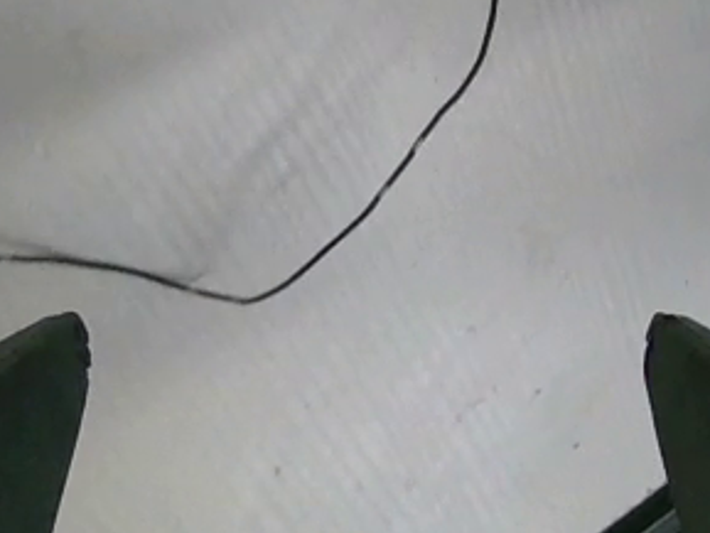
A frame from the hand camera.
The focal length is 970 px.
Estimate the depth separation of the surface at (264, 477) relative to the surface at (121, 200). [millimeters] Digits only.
44
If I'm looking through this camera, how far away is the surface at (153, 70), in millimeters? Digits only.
215
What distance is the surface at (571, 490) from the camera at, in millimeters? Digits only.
320
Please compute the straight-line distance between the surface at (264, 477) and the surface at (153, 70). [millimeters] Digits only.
116
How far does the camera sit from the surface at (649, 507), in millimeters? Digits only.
340
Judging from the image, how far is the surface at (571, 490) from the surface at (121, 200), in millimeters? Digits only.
182
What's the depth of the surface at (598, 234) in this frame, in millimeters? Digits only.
286
